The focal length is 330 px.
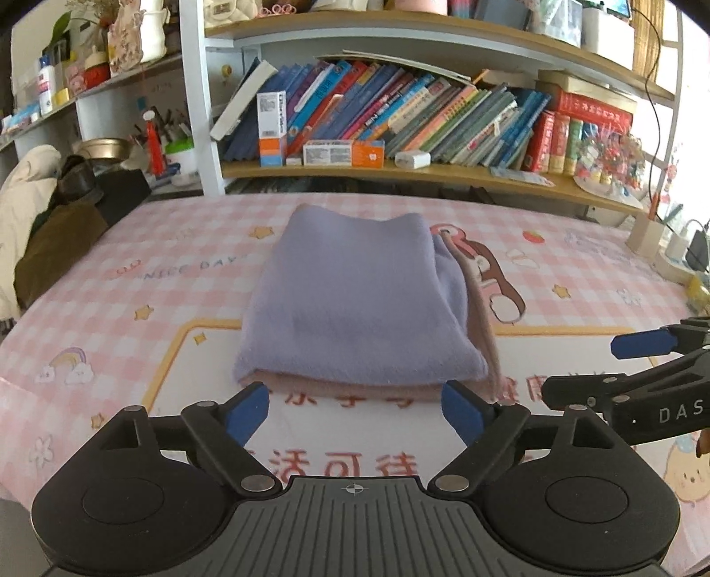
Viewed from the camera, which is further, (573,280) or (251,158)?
(251,158)

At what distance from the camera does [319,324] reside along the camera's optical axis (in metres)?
0.236

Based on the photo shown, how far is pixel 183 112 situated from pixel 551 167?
87.2 centimetres

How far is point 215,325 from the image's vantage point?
11.78 inches

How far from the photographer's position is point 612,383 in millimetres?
108

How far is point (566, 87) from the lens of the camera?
1.405 feet

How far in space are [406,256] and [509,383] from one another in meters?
0.139

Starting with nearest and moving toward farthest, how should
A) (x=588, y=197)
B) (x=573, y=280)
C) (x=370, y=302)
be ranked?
1. (x=370, y=302)
2. (x=573, y=280)
3. (x=588, y=197)

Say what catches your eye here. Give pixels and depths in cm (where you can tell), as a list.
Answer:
- pink checked tablecloth [133,284]: 35.4 cm
- folded lavender garment [359,302]: 24.4 cm
- bookshelf [399,173]: 53.9 cm
- pen holder [645,235]

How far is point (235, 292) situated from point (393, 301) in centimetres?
18.2

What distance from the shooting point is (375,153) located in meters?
0.530

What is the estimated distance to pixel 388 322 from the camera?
231 millimetres

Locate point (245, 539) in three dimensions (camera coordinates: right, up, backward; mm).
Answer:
(-19, -39, -43)

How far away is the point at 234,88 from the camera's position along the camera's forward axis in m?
0.602

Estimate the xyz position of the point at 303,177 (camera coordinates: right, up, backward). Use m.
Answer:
(-0.117, 0.282, -0.685)

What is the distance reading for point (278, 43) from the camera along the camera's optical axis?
1.929 feet

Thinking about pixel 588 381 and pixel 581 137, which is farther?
pixel 581 137

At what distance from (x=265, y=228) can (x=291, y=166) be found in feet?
0.587
